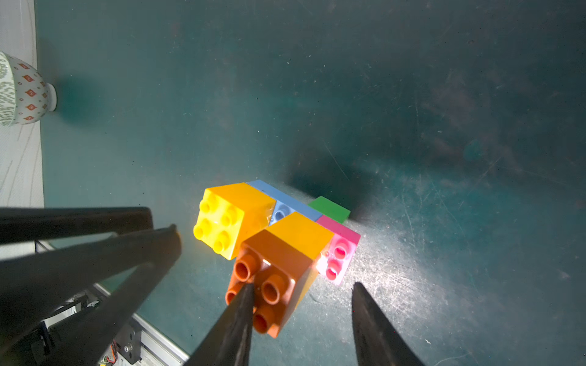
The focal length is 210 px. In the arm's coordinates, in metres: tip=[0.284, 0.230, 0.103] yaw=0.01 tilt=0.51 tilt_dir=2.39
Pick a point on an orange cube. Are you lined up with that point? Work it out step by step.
Orange cube: at (279, 253)
Where the gripper would land: (297, 297)
Offset right in the image ≈ -0.007 m
Offset up in the image ≈ 0.021 m
Image right, in the arm's axes = (cos(yaw), sin(yaw)) = (cos(0.01), sin(0.01)) = (1.000, 0.010)
Image up, in the arm's axes = (-sin(yaw), cos(yaw)) = (-0.010, 1.000)
Move = offset right × image right + offset up × image up = -0.007 × (1.000, 0.010) + 0.021 × (-0.010, 1.000) = (-0.007, 0.021) m
New position = tip + move = (0.284, 0.230) + (-0.007, 0.021) = (0.277, 0.251) m
Length of the move = √((-0.007)² + 0.021²) = 0.022 m
Lined up (within 0.02 m)? 0.022 ≥ 0.02, so no
